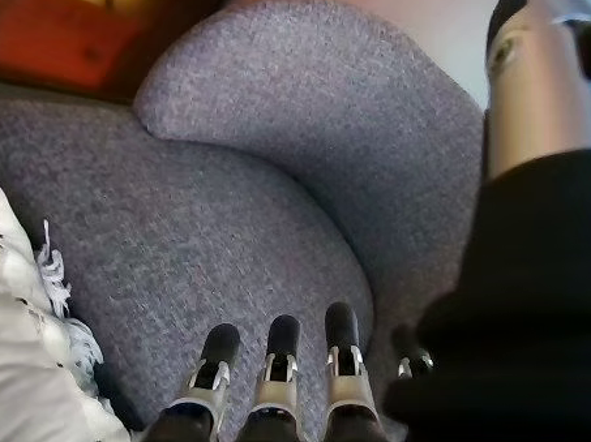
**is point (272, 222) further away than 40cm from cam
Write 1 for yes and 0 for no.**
1

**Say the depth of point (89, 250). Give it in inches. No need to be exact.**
about 18in

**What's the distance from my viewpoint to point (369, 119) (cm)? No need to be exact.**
about 86cm

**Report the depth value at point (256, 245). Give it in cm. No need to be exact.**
about 63cm

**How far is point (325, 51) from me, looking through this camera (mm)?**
about 743mm

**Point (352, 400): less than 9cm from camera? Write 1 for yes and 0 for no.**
0

